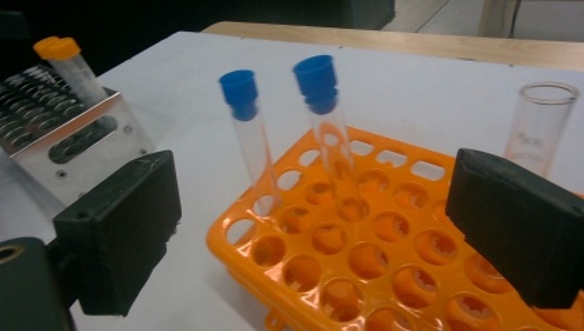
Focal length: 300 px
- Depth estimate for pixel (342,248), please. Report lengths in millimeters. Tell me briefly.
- 149 millimeters or so.
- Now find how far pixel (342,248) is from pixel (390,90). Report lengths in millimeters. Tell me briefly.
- ~223 millimeters
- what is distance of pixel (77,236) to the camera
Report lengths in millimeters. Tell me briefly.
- It's 61 millimeters away.
